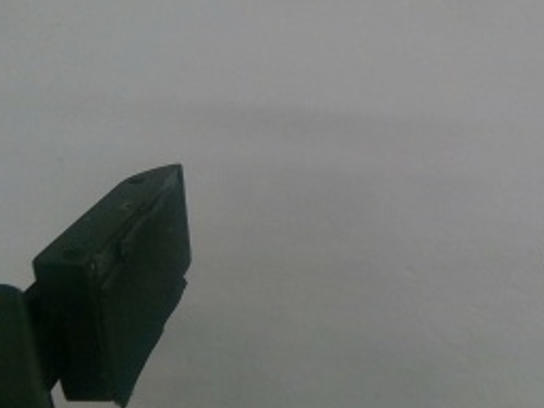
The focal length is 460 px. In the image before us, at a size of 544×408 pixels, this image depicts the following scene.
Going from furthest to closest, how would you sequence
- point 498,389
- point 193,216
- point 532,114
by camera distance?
point 532,114, point 193,216, point 498,389

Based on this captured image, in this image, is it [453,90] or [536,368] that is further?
[453,90]

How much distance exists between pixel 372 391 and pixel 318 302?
0.091ft

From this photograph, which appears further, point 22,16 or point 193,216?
point 22,16

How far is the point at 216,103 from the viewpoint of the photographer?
0.172 meters

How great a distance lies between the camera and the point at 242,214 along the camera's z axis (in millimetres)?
148

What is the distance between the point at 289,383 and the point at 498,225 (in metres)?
0.085

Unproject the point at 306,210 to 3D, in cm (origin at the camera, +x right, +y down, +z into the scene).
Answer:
(1.1, 0.2, 14.9)

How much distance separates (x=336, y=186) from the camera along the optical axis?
0.507ft

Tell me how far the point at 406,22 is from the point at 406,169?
83 millimetres

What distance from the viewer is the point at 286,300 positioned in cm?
13.4

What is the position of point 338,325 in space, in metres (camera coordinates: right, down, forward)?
(0.019, 0.034, 0.130)

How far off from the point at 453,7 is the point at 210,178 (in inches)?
5.81

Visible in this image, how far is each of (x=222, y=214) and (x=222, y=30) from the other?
87mm

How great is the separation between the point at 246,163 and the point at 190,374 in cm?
6.8

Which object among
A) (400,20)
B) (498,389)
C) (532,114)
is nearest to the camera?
(498,389)

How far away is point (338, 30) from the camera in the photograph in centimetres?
19.6

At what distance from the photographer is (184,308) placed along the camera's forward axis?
0.132 meters

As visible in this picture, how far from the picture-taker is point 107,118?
16.6 cm

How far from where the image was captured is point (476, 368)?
0.410 ft

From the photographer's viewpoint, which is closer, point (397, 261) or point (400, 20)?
point (397, 261)

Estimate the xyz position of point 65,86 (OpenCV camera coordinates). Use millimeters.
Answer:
(-74, -42, 173)

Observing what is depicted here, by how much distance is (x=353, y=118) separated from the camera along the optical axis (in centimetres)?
17.1
